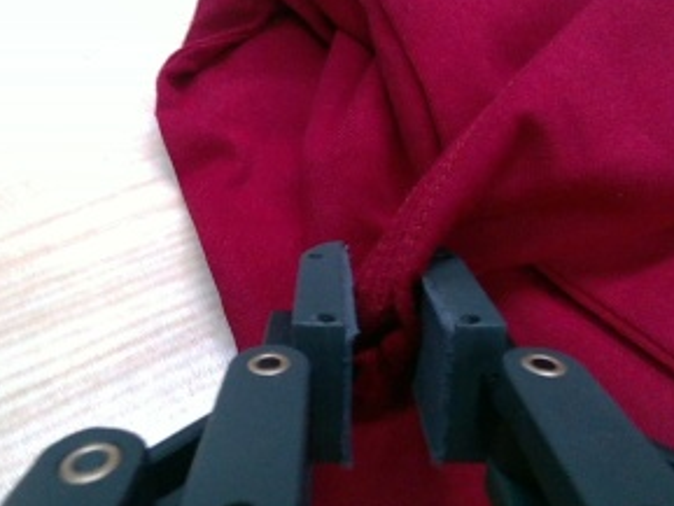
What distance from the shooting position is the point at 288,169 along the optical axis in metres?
0.130

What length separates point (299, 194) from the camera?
0.123 m

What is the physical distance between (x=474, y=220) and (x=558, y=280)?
0.080 feet

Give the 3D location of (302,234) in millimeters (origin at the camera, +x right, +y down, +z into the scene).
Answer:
(-8, -4, 114)

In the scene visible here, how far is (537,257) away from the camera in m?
0.110

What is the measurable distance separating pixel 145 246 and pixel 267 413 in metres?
0.084

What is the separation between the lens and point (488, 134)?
9.4 centimetres

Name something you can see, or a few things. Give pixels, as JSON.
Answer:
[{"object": "shirt", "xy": [595, 115]}]

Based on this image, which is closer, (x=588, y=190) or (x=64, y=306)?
(x=588, y=190)

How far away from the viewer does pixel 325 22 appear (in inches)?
6.35

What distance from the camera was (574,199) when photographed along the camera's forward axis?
101 millimetres

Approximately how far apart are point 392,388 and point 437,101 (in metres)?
0.060

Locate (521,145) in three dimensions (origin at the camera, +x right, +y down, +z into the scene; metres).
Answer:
(0.035, -0.021, 0.097)

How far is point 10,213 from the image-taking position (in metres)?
0.139

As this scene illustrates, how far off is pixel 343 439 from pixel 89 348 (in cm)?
7.0

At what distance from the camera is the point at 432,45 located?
112 mm

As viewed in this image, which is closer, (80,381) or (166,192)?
(80,381)

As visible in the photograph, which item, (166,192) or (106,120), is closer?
(166,192)
